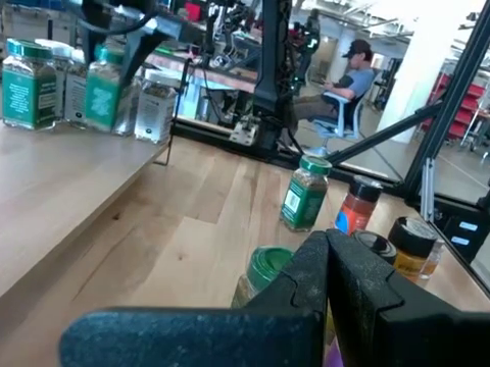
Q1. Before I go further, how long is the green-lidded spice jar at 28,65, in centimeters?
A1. I'd guess 10.7 centimetres.

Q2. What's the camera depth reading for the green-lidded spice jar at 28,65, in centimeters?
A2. Approximately 39.6 centimetres.

